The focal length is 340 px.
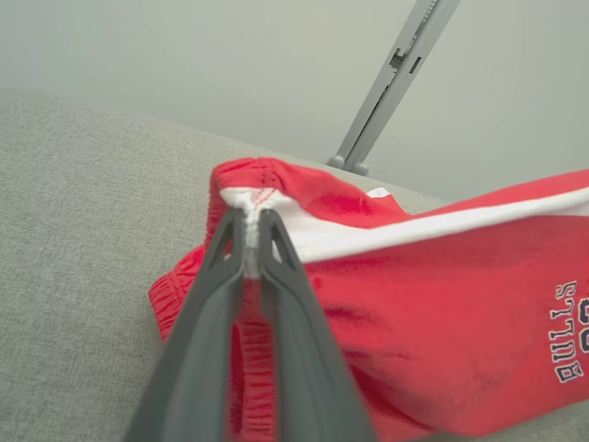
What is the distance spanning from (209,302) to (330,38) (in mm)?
720

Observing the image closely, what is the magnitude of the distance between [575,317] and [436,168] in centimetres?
71.9

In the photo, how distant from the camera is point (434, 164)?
898 millimetres

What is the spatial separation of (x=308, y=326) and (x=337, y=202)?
0.231ft

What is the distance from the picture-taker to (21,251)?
7.24 inches

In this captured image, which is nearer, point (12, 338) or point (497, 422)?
point (12, 338)

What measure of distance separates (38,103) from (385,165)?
750 millimetres

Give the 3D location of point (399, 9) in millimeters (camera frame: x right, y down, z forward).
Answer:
(202, -409, 663)

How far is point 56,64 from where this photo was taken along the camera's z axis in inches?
23.82

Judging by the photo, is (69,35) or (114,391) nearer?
(114,391)

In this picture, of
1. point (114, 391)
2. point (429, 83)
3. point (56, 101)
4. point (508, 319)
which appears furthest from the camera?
point (429, 83)

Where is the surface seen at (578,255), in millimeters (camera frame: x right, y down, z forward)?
(180, 22, 241)

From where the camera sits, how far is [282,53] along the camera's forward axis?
67.5cm

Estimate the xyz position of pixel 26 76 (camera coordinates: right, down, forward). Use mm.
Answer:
(-554, -301, 608)

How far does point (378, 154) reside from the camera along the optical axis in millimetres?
856

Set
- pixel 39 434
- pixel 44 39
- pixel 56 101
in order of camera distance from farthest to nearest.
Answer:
1. pixel 44 39
2. pixel 56 101
3. pixel 39 434

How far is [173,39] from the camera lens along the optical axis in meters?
0.621

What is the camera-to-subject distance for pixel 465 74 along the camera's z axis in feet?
2.490

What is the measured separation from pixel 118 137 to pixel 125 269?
0.172m

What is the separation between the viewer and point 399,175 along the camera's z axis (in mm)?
905

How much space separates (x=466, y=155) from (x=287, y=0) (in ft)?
1.873

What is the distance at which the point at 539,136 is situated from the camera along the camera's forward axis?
0.886 meters
